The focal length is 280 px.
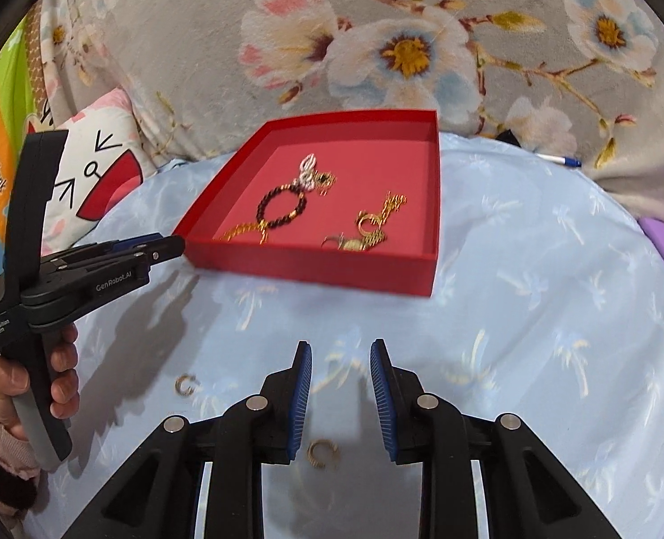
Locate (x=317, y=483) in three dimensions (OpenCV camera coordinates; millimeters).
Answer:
(-9, 117, 118)

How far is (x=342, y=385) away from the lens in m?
0.16

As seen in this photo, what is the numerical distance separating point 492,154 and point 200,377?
1.335 ft

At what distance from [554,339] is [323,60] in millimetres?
438

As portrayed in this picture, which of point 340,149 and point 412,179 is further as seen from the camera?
point 340,149

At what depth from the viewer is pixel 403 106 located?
35.5cm

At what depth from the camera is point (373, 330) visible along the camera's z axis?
18.8 centimetres

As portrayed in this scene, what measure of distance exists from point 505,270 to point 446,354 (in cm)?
10.0

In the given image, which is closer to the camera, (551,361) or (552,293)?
(551,361)

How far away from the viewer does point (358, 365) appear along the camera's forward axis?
0.559ft

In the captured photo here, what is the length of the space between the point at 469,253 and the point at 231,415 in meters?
0.22

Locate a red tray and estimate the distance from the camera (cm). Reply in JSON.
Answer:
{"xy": [312, 268], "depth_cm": 20.7}

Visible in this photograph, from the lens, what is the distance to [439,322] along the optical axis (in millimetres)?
183

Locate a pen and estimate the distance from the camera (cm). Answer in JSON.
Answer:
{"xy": [558, 159], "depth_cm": 29.3}

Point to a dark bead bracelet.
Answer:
[282,211]

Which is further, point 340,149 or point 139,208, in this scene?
point 139,208

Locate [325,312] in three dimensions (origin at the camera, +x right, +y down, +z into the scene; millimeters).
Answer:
(-5, 32, 205)

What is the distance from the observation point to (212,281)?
25.1cm

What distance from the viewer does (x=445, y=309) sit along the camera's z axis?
0.19 m

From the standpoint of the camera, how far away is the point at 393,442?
6.5 cm
